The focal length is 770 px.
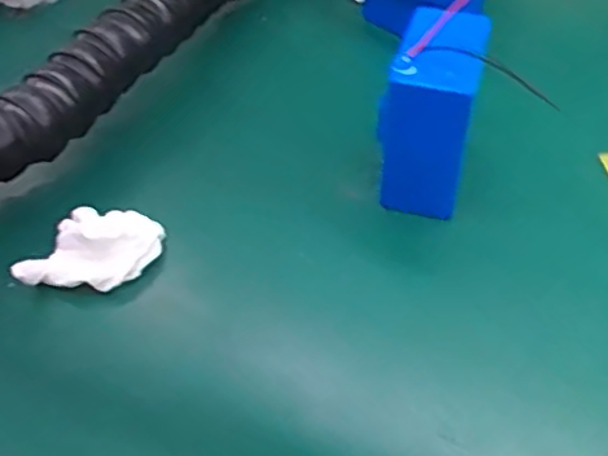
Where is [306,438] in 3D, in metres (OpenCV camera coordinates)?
(0.002, 0.160, 0.583)

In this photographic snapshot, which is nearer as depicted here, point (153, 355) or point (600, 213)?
point (153, 355)

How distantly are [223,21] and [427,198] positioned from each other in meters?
0.37

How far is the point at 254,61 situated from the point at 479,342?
0.45 metres

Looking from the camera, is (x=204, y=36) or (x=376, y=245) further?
(x=204, y=36)

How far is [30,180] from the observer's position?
74.2 cm

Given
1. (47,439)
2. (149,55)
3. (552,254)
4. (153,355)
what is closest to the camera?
(47,439)

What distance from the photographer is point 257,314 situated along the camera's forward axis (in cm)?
66.3

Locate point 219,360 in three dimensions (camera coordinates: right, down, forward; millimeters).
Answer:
(-69, 108, 629)

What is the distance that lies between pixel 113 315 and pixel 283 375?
0.15 metres

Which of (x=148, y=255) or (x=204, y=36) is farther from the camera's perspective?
(x=204, y=36)

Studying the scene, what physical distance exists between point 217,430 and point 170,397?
1.88 inches

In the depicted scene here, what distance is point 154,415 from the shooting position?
1.951 ft

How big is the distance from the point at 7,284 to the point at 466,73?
0.43 meters

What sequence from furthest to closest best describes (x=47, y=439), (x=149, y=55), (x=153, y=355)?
1. (x=149, y=55)
2. (x=153, y=355)
3. (x=47, y=439)

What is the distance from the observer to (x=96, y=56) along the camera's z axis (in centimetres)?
76.8

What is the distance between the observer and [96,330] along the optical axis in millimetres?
642

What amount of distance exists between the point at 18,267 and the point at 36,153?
13.7cm

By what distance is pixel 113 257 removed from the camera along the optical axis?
0.66 metres

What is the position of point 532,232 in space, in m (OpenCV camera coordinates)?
(0.212, 0.004, 0.708)

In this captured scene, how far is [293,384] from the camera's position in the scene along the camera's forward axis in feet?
2.03

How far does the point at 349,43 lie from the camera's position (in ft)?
3.29

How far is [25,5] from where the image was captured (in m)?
0.98
